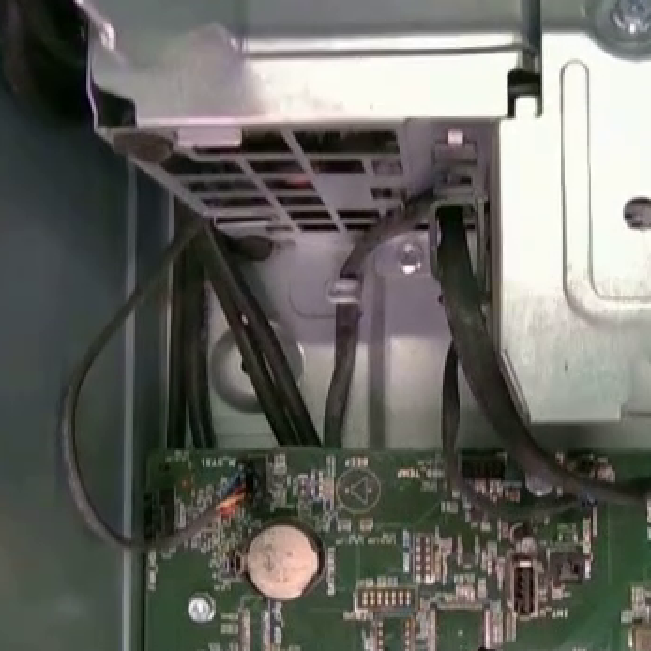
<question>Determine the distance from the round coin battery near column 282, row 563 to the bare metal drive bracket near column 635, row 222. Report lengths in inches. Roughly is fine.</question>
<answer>5</answer>
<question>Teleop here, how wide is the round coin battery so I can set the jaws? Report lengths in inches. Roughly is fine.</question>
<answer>1</answer>
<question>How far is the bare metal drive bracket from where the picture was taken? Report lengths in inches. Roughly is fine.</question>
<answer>5</answer>
